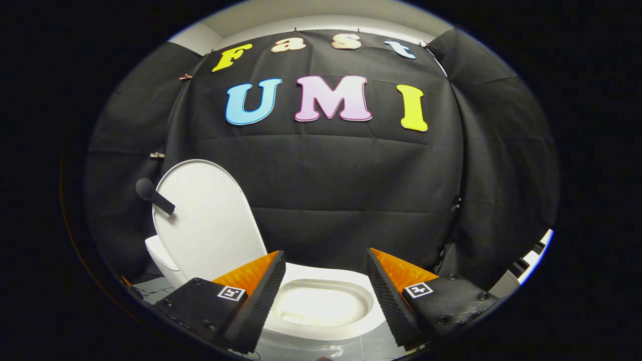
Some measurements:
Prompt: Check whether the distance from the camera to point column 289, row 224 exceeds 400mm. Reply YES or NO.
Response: YES

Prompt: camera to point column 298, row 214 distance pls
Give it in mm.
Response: approx. 748mm

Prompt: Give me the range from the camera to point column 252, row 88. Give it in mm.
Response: approx. 684mm

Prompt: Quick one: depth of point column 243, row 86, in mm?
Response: approx. 679mm

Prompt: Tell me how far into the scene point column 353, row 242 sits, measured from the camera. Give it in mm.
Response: approx. 763mm

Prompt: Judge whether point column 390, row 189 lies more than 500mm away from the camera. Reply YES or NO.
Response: YES

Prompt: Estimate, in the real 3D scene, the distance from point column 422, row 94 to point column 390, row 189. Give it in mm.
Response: approx. 657mm

